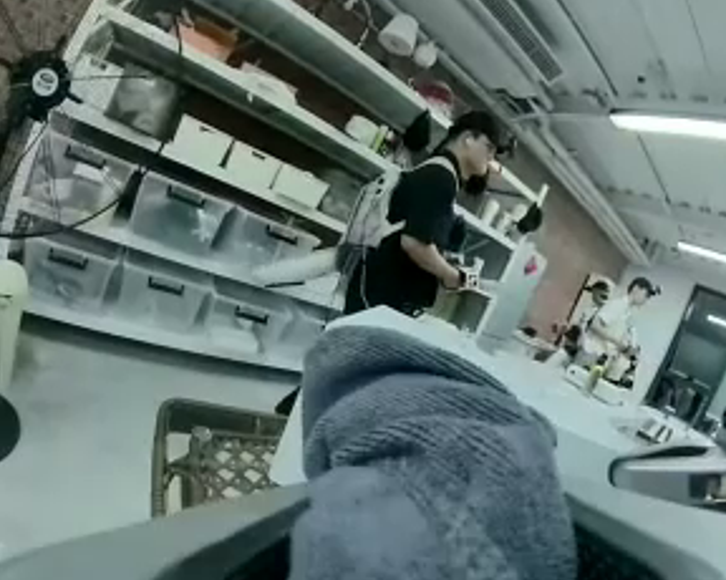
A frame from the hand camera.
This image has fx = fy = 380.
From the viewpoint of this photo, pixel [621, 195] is 13.2 ft away.
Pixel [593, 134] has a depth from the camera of 10.6 ft.
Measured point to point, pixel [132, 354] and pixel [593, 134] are 13.8 ft apart.
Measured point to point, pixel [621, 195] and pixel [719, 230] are 4.3 ft apart.
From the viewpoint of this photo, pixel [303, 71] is 7.4 ft away.
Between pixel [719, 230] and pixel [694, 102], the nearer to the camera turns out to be pixel [694, 102].
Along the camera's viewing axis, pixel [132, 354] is 6.1 ft out.
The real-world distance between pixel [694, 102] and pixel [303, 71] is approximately 9.0 ft.
